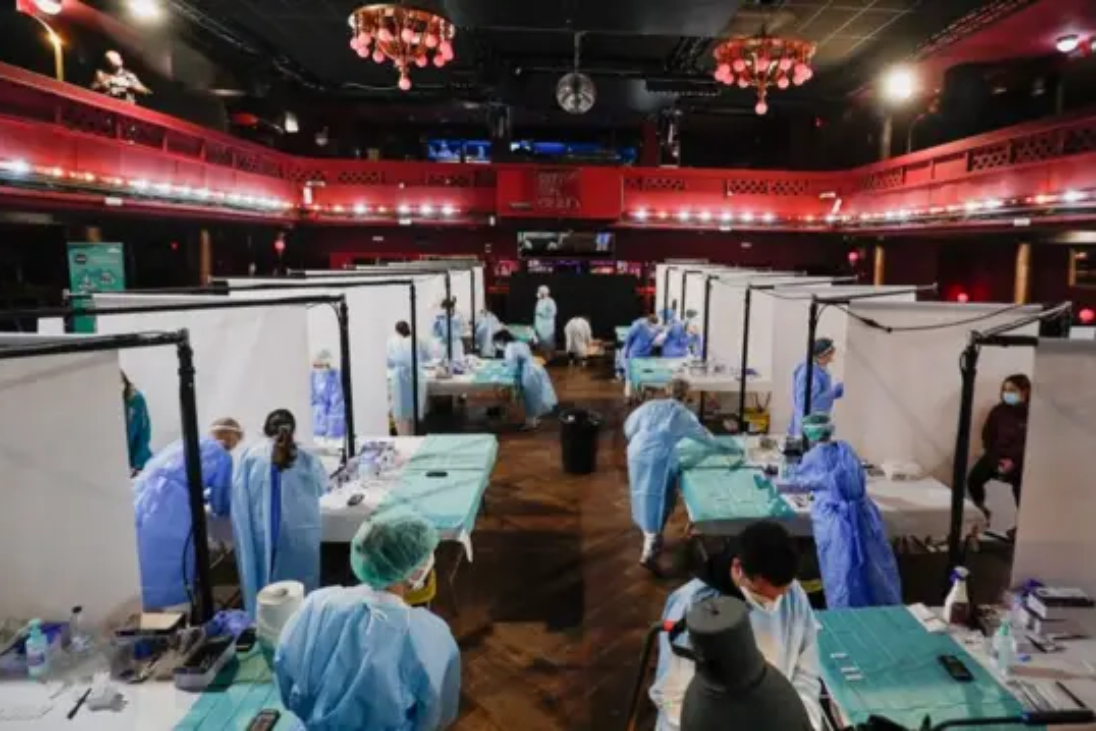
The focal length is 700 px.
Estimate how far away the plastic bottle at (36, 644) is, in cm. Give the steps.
Edge pixels: (34, 619), (39, 676)
True span ≈ 24.6 cm
Apparent span = √((39 - 34)² + (676 - 619)²) = 57 px
Distance = focal length · true span / apparent span = 700 · 24.6 / 57 = 302.1 cm
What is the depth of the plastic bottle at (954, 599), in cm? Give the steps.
Edge pixels: (959, 566), (955, 624)
True span ≈ 29.0 cm
Apparent span = √((959 - 955)² + (624 - 566)²) = 58 px
Distance = focal length · true span / apparent span = 700 · 29.0 / 58 = 350.0 cm
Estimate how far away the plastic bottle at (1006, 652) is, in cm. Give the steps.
Edge pixels: (1002, 618), (1006, 680)
True span ≈ 28.4 cm
Apparent span = √((1006 - 1002)² + (680 - 618)²) = 62 px
Distance = focal length · true span / apparent span = 700 · 28.4 / 62 = 320.6 cm
